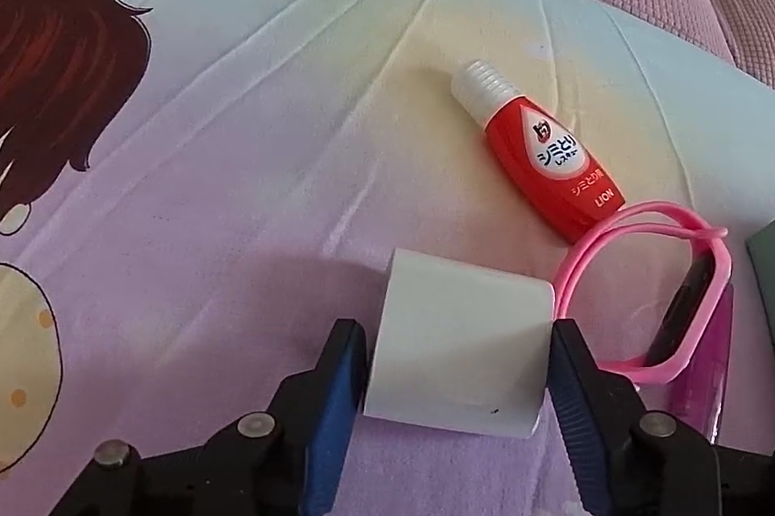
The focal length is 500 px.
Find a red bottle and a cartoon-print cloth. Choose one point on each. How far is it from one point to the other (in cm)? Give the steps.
Red bottle: at (544, 158), depth ≈ 15.8 cm
Cartoon-print cloth: at (123, 137), depth ≈ 13.0 cm
Gap in the image plane ≈ 13.3 cm
Depth gap = 15.8 − 13.0 = 2.8 cm
Distance = √(gap in the image plane² + depth gap²) = √(13.3² + 2.8²) = 13.6 cm
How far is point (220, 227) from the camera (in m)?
0.128
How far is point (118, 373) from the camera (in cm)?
10.1
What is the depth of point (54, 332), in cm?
9.9
